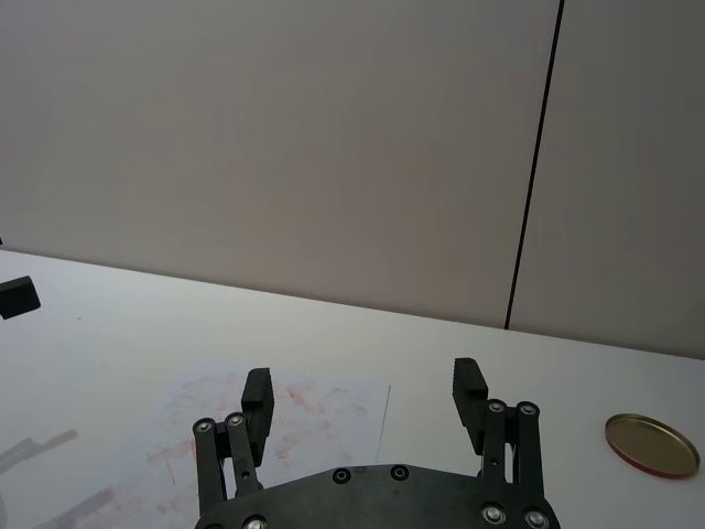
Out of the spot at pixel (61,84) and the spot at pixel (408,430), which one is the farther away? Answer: spot at pixel (61,84)
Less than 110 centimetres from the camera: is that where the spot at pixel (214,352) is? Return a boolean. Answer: True
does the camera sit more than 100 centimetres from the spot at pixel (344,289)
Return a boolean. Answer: False
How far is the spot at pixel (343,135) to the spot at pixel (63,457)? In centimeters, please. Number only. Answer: 43
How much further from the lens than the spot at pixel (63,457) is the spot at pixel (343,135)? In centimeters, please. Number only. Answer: 20
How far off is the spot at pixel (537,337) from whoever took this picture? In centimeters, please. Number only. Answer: 53
